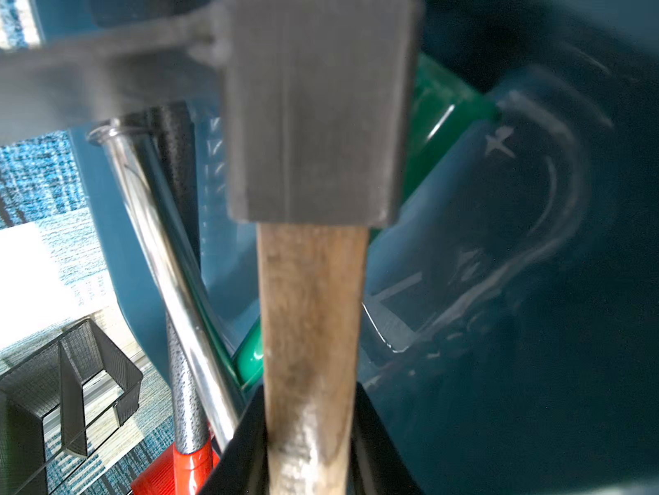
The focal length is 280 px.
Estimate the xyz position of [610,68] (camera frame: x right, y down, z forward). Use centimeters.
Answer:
(7.4, -4.4, 7.8)

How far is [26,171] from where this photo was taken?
0.188m

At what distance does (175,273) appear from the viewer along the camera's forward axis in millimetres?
140

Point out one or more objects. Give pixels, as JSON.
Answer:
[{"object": "box", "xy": [561, 343]}]

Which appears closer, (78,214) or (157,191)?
(157,191)

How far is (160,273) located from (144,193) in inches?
1.51

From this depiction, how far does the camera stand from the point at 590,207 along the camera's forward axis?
0.094m

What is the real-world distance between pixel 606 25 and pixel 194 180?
0.166 metres

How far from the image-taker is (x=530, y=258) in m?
0.110

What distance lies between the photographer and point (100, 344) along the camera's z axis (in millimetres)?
468

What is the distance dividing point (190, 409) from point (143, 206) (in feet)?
0.416

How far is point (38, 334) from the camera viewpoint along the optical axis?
1.142 feet

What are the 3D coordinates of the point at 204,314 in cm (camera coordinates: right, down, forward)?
(-6.9, 3.4, 14.9)

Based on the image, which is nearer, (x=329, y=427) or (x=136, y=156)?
(x=329, y=427)

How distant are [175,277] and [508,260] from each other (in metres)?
0.153

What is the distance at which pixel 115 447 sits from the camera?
641 millimetres

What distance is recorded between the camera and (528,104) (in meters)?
0.092

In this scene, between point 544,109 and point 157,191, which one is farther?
point 157,191
